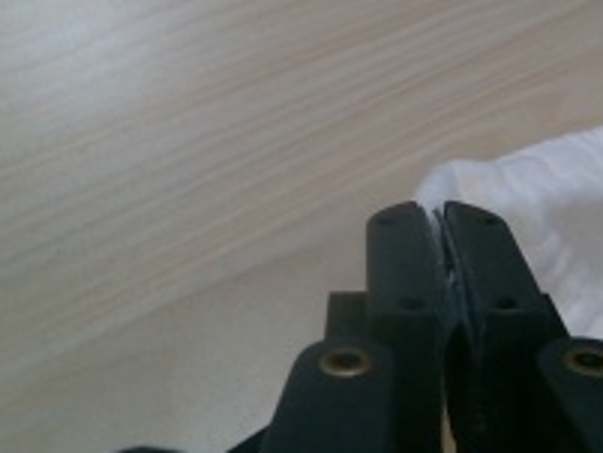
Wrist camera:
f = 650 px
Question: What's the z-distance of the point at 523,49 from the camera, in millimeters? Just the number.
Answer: 243

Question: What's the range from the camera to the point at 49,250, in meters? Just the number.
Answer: 0.170

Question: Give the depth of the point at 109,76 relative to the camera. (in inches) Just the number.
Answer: 8.3

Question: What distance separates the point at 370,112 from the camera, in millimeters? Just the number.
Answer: 213

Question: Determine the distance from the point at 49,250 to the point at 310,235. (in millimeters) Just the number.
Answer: 66

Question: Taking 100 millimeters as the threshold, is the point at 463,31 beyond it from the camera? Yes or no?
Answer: yes

